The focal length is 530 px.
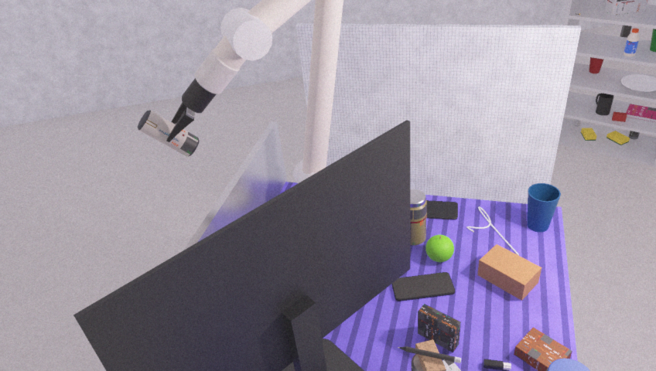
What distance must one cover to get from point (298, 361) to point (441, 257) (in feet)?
1.649

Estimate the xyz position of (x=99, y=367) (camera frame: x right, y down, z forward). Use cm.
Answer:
(-93.3, 74.4, 217.6)

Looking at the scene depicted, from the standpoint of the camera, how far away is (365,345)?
1.170 metres

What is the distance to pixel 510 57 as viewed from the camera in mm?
1585

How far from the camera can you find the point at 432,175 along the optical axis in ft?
6.297

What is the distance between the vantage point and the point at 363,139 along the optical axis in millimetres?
1903

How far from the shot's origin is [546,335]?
1.114 meters

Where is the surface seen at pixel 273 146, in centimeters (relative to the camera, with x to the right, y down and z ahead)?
(-15.9, -11.4, 155.8)

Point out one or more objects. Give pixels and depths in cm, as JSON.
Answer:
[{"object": "box", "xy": [509, 271], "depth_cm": 123.2}, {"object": "phone", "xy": [423, 287], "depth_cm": 127.8}, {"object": "cup", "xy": [541, 209], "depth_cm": 134.3}]

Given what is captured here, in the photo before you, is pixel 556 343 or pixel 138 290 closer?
pixel 138 290

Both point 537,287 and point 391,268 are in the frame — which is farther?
point 537,287

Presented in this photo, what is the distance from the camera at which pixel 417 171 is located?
6.316 ft

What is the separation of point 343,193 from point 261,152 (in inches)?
24.79

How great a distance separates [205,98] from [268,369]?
1.919ft

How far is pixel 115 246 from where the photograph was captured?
9.067ft

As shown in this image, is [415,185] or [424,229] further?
[415,185]

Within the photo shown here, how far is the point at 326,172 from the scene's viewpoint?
838mm

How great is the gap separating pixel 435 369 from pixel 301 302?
0.248 meters
